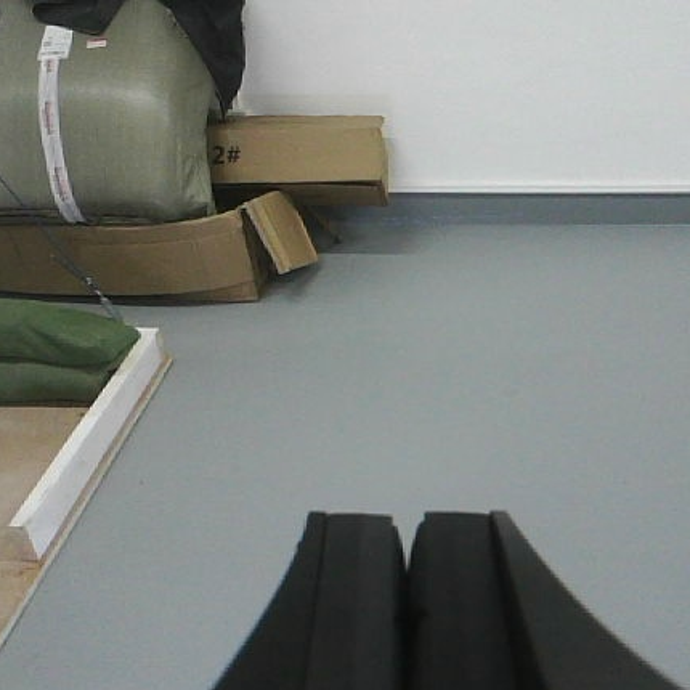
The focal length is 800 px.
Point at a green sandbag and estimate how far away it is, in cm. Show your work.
Pixel: (31, 329)
Edges: (15, 358), (18, 299)
Apparent size = √((18 − 15)² + (358 − 299)²) = 59 px
Actual size ≈ 13.2 cm
Distance from the camera = focal length × actual size ÷ apparent size = 800 × 13.2 ÷ 59 = 179.0 cm
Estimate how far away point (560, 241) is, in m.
2.443
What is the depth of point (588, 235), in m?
2.486
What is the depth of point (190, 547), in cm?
137.4
